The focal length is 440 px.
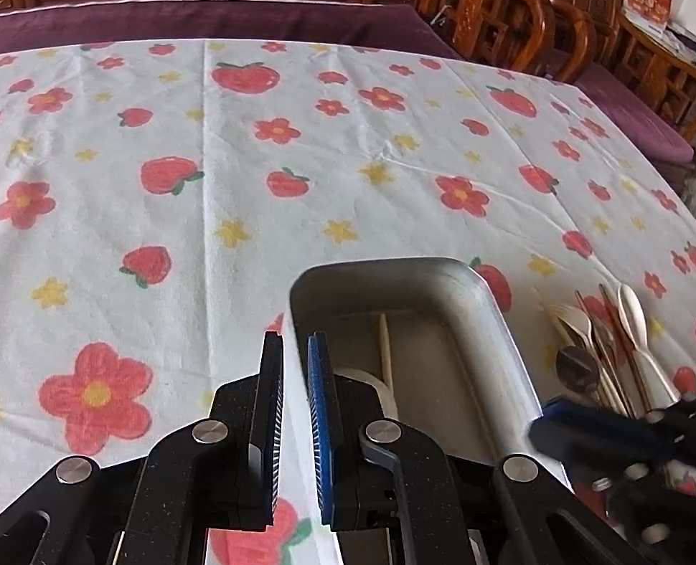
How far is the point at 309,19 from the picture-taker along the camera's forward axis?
892 millimetres

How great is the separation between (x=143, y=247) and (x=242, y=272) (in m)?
0.074

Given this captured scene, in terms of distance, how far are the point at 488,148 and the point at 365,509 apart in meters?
0.467

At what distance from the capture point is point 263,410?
0.289 feet

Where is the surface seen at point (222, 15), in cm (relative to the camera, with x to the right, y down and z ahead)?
(-27.2, -60.2, 83.5)

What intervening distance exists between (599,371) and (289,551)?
241 mm

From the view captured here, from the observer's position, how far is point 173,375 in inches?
9.33

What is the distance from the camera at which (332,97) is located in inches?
18.22

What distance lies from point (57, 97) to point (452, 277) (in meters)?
0.436

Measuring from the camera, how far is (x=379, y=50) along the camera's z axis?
584 millimetres

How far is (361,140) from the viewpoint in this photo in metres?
0.420

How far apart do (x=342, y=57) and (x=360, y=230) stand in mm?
330

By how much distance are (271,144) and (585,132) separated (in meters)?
0.495

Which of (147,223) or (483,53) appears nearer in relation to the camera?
(147,223)

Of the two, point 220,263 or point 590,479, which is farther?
point 220,263

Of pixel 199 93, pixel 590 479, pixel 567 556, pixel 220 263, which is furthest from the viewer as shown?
pixel 199 93

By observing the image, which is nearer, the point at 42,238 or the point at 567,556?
the point at 567,556

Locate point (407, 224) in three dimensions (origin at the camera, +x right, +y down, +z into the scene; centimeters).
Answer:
(4.9, -4.7, 35.8)

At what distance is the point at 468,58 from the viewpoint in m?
0.942

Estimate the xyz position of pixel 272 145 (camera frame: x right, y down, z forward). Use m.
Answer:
(-0.068, -0.126, 0.386)

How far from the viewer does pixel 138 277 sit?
0.883ft

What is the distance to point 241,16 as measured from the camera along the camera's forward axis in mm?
840

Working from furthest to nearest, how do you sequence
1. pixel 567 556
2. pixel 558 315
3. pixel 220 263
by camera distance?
pixel 558 315
pixel 220 263
pixel 567 556
